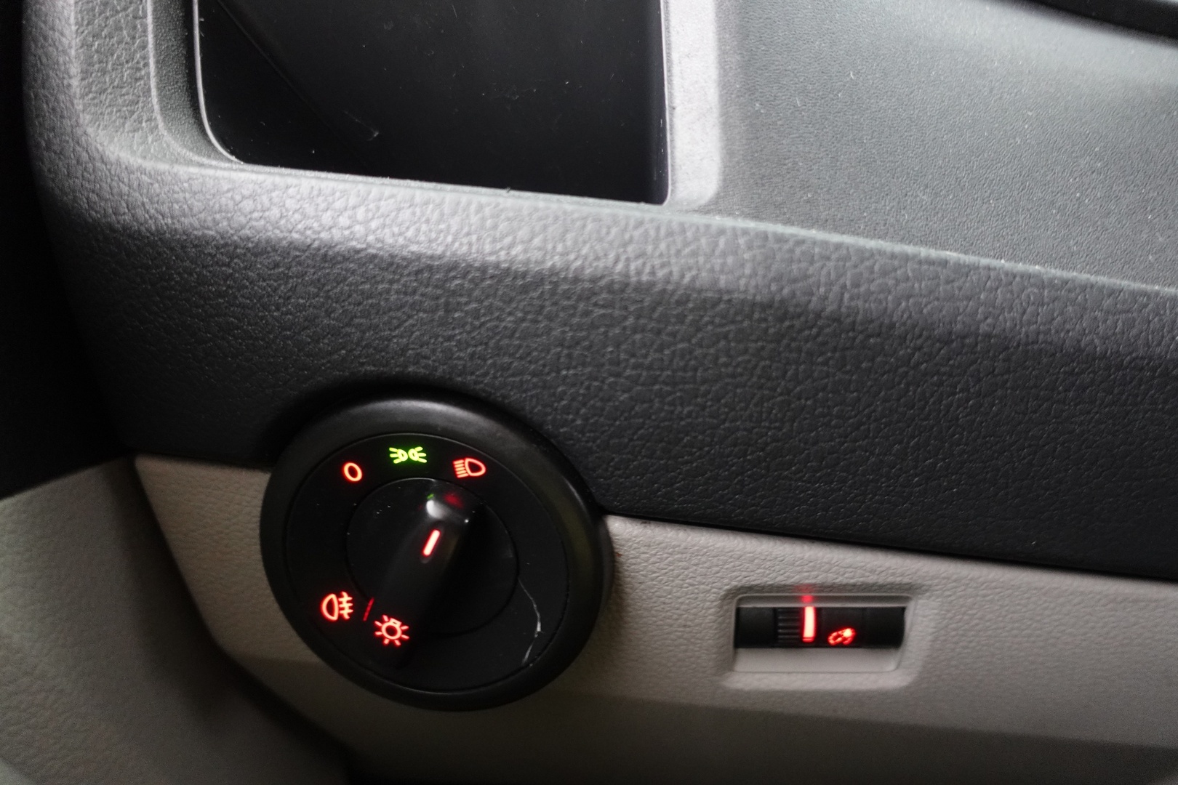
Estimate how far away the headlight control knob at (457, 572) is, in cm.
17.2
